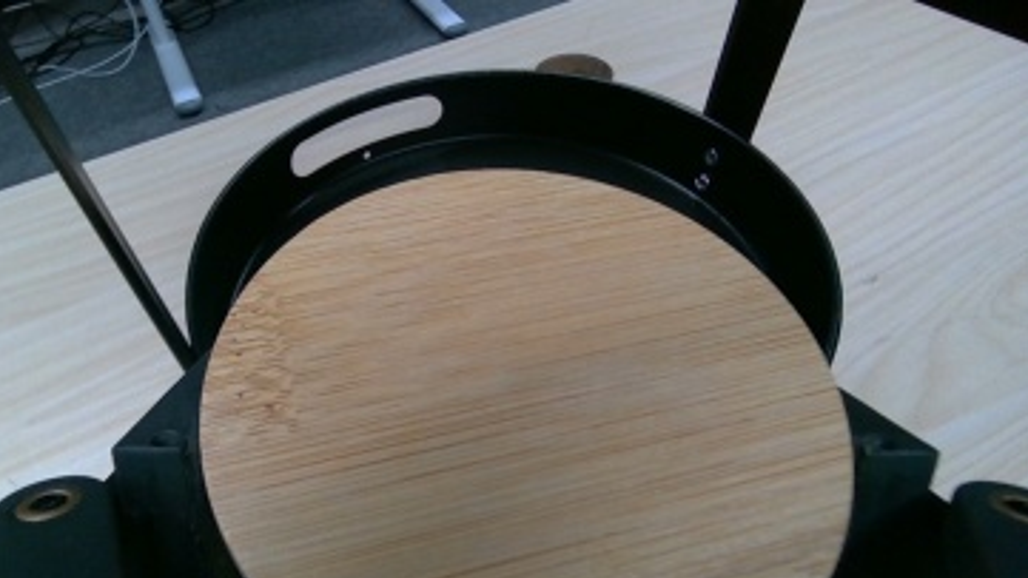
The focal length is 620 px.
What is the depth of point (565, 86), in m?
0.319
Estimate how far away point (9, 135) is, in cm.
155.2
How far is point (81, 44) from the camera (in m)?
1.823
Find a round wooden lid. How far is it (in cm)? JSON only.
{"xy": [525, 434], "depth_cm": 7.0}
